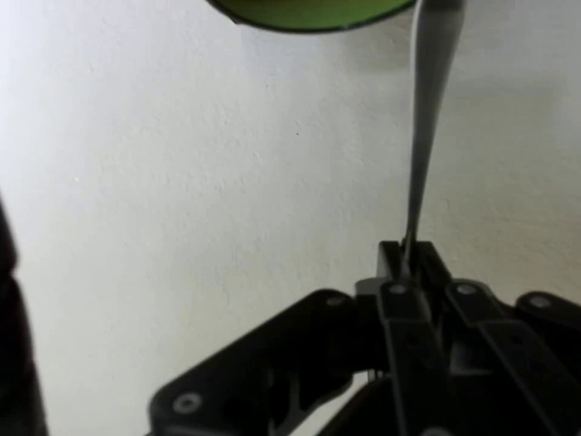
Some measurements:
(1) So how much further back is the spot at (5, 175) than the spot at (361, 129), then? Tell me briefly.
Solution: Roughly 9.8 cm farther from the camera.
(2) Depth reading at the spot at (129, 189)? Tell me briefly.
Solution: About 44.7 cm from the camera.
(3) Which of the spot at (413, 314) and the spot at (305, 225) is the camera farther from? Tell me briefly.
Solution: I think the spot at (305, 225).
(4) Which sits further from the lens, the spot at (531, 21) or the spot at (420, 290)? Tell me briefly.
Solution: The spot at (531, 21) is deeper.
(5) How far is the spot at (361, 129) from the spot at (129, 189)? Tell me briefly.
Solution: Somewhere around 23.4 cm.
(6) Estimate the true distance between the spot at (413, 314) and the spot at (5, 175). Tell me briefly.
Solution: It's about 49.8 cm.
